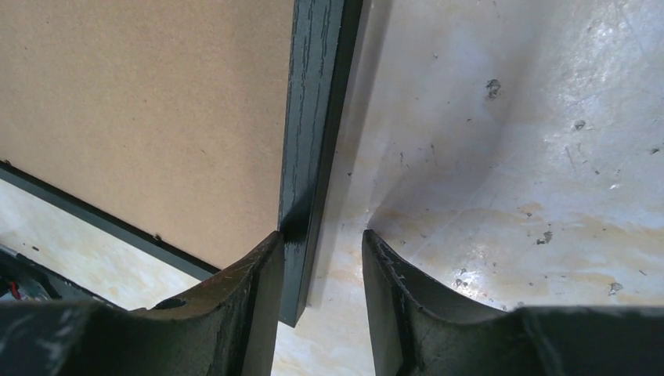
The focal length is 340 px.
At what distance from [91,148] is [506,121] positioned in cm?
20.4

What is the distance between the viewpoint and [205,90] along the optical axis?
0.446 ft

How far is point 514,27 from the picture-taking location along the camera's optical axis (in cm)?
8.7

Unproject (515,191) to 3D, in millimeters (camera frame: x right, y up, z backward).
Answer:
(61, 0, -112)

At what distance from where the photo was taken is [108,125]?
168mm

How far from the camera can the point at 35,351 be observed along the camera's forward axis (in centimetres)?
3.0

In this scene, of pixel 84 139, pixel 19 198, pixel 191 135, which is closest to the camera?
pixel 191 135

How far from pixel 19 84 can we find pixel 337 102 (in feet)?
0.60

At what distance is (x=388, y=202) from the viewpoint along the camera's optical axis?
13.6 cm

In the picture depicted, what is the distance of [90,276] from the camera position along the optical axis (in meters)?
0.34

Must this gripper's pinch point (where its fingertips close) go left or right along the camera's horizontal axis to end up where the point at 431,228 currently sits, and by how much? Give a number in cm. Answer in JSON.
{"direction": "right", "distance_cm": 4.3}

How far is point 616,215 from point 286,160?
0.364 ft

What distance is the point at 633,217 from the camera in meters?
0.10

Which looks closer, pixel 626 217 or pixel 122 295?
pixel 626 217

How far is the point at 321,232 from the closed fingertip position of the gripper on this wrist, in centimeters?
1.2

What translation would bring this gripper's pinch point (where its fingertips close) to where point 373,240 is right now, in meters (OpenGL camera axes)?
(0.020, 0.002, 0.021)

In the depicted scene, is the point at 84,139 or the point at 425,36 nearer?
the point at 425,36

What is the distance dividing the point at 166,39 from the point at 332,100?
0.235 feet

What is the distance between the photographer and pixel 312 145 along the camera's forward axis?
0.405 feet

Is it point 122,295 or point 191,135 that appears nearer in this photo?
point 191,135

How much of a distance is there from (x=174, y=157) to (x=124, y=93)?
35 millimetres

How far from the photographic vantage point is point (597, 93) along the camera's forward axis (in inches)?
3.47

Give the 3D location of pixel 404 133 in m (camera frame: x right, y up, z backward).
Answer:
(0.025, 0.019, -0.116)

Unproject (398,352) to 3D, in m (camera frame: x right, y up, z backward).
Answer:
(0.014, -0.035, -0.072)

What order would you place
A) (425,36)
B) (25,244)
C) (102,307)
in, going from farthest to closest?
1. (25,244)
2. (425,36)
3. (102,307)

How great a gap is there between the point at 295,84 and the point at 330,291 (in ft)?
0.38

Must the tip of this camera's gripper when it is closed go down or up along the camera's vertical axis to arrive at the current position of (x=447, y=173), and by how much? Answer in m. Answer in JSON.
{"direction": "up", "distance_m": 0.026}
